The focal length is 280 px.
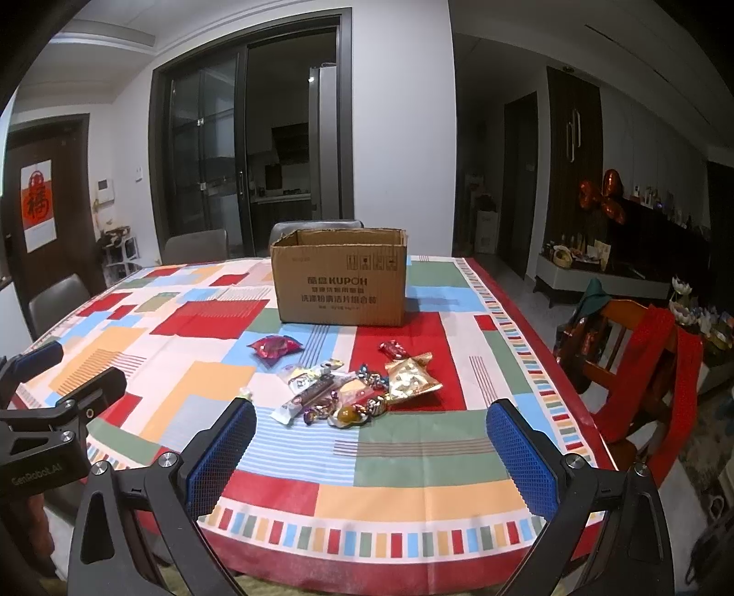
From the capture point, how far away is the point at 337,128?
4.648ft

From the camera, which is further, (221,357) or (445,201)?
(445,201)

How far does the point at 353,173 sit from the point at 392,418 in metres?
1.499

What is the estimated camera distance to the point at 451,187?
1.484 m

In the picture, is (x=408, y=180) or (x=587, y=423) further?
(x=408, y=180)

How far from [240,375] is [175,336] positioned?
234mm

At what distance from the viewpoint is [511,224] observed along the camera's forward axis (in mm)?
3121

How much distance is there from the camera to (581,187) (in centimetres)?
189.7

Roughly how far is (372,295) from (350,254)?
0.079 metres

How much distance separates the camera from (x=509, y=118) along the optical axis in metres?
2.562

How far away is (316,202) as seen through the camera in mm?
1829

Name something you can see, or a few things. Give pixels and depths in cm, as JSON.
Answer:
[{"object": "open-topped cardboard box", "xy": [339, 286], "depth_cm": 47.7}]

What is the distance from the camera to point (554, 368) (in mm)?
381

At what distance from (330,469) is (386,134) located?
162.0 cm

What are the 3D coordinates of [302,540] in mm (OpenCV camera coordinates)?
(-60, 198, 185)

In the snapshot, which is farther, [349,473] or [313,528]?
[349,473]

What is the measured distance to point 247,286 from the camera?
70.6cm

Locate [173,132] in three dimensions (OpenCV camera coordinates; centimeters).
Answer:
(-149.3, -138.8, 140.1)
